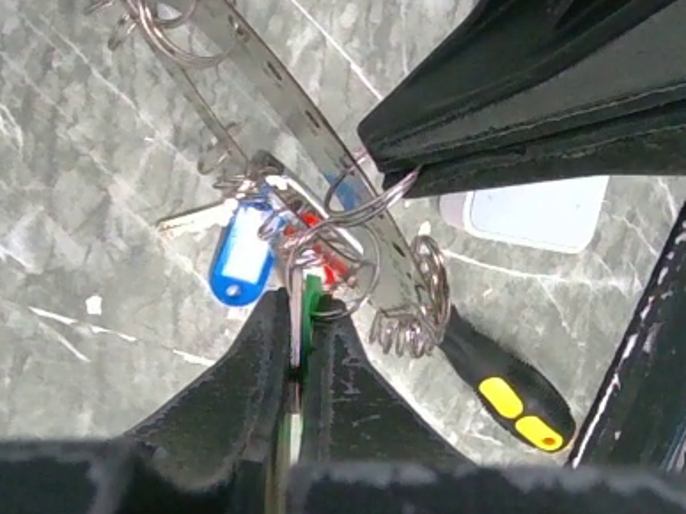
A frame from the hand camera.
If I'm looking through this camera, how far away is the spot at pixel x=656, y=364 in millimetres? Just the number. 409
From the camera's point of view, is the spot at pixel x=280, y=151 or the spot at pixel x=491, y=412 farther away? spot at pixel x=491, y=412
Any idea how far the spot at pixel x=491, y=412 is from the spot at pixel x=507, y=358 in millimetres? Just the number. 26
Would you say the spot at pixel x=224, y=394 sits under 200 millimeters away from the camera? yes
depth from camera for the spot at pixel x=226, y=374
(in millimetres) Just the number. 103
Tell me which of the spot at pixel x=507, y=358 and the spot at pixel x=233, y=185 sits nearer to the lens. spot at pixel x=233, y=185
